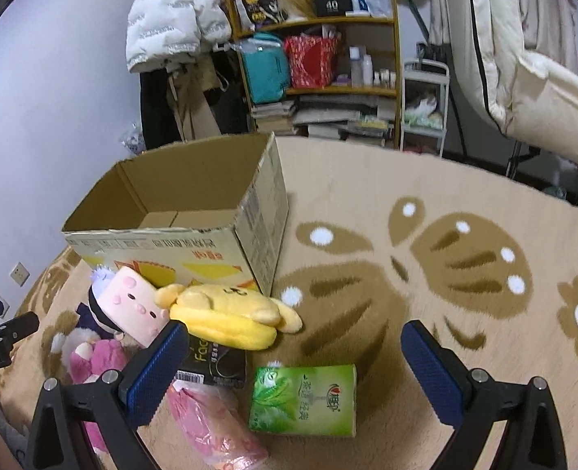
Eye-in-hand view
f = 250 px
Input: Need depth of the surface at <423, 132> from the camera.
a: 323.7 cm b: 132.9 cm c: 207.4 cm d: 85.2 cm
Output: d
Input: Where along the depth axis is the surface at <415, 183>, counting from the camera?
a: 16.8 cm b: 34.8 cm c: 8.1 cm d: 72.4 cm
Output: b
Input: how far away is the surface at <249, 279> from the camera in this shot
a: 29.0 cm b: 20.2 cm c: 59.8 cm d: 41.6 cm
Output: b
Input: how far apart the surface at <102, 241> and the surface at <335, 344>
a: 15.1 cm b: 23.4 cm
Output: b
